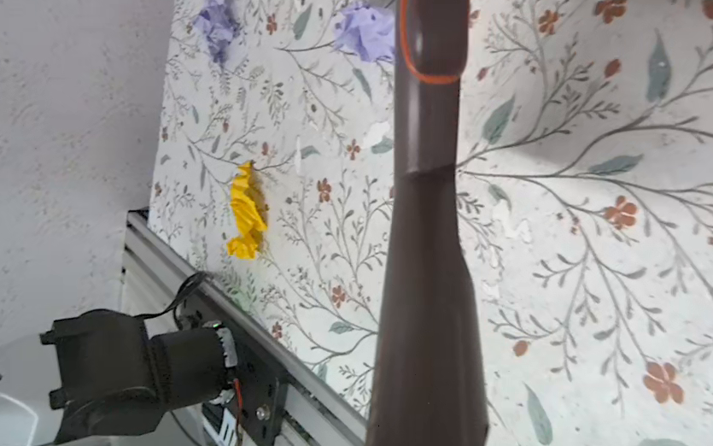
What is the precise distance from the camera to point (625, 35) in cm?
25.8

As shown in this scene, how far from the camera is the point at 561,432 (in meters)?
0.294

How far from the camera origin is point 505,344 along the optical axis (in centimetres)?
32.1

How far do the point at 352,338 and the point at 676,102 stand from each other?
27.2 centimetres

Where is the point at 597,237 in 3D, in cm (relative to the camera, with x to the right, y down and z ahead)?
(12.1, 0.6, 27.4)

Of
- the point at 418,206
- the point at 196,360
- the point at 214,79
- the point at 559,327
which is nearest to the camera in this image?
the point at 418,206

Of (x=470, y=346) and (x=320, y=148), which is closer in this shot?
(x=470, y=346)

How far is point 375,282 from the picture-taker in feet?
1.344

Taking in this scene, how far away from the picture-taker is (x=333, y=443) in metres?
0.451

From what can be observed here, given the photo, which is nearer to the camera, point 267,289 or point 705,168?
point 705,168

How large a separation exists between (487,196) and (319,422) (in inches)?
9.18

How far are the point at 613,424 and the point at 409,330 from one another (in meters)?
0.211

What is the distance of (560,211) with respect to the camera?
0.951 ft

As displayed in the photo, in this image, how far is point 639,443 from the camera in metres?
0.260

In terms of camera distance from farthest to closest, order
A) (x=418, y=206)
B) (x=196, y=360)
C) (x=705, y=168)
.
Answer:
(x=196, y=360)
(x=705, y=168)
(x=418, y=206)

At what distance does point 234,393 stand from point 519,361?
0.316 metres

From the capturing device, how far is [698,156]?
0.766 feet

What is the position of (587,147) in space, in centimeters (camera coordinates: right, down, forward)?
(11.8, -3.6, 27.6)

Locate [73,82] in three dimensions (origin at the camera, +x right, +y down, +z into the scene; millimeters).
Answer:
(-333, -162, 727)

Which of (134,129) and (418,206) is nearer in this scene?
(418,206)

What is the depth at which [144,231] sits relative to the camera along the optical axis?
0.765m

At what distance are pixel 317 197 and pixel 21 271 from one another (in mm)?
477

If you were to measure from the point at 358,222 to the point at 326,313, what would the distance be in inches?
3.01
